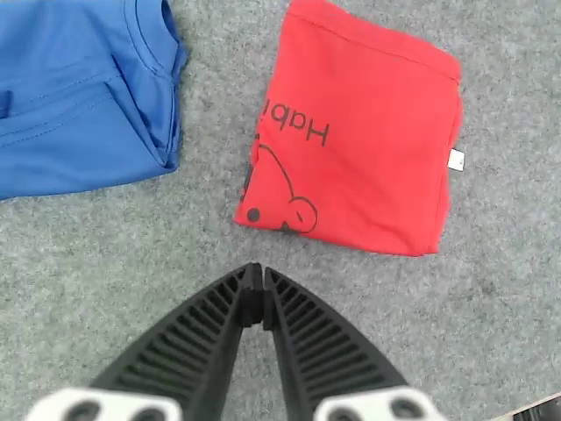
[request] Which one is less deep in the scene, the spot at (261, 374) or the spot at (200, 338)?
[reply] Looking at the spot at (261, 374) and the spot at (200, 338), what sits nearer the lens is the spot at (200, 338).
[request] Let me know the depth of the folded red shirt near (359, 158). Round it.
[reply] In this image, the depth of the folded red shirt near (359, 158) is roughly 29 centimeters.
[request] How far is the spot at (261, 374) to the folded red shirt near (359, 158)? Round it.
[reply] The Euclidean distance from the spot at (261, 374) to the folded red shirt near (359, 158) measures 17 centimeters.
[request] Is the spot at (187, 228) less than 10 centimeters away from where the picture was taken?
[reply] No
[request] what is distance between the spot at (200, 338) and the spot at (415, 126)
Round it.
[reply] In the real scene, the spot at (200, 338) and the spot at (415, 126) are separated by 25 centimeters, point to point.
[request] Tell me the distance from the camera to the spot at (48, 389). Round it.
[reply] From where the picture was taken, the spot at (48, 389) is about 25 centimeters away.
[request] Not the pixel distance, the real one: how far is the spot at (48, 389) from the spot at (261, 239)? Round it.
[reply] The actual distance between the spot at (48, 389) and the spot at (261, 239) is close to 17 centimeters.
